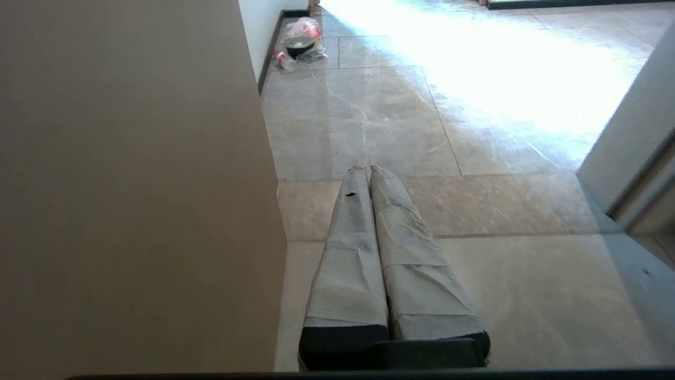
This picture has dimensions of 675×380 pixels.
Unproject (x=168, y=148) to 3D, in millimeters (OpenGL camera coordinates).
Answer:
(-161, 45, -328)

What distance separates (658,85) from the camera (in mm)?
829

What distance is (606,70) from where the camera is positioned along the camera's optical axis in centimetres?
162.9

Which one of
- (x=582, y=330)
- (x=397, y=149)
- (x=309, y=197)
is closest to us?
(x=582, y=330)

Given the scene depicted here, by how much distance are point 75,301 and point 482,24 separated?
2.438 meters

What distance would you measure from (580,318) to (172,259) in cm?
89.0

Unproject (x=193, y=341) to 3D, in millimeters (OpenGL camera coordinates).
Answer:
(-153, -154, -363)

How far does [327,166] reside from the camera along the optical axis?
1202mm

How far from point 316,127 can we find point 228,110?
2.888 ft

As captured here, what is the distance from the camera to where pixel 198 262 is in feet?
1.256

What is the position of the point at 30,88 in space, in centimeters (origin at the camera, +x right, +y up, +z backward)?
(-16.4, 5.7, -18.4)

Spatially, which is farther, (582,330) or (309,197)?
(309,197)

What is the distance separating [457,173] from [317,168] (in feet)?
1.560

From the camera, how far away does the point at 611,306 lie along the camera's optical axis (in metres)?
0.812

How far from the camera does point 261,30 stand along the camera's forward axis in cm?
164.9

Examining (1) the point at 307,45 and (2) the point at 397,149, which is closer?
(2) the point at 397,149

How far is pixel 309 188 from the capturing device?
113.2 cm

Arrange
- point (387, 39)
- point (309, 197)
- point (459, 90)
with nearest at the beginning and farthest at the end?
point (309, 197)
point (459, 90)
point (387, 39)

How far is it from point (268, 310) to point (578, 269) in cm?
78.6

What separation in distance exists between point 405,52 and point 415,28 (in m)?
0.344

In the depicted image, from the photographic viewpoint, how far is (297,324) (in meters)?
0.808

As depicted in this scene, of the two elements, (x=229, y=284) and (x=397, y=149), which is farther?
(x=397, y=149)

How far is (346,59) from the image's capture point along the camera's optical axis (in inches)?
71.08
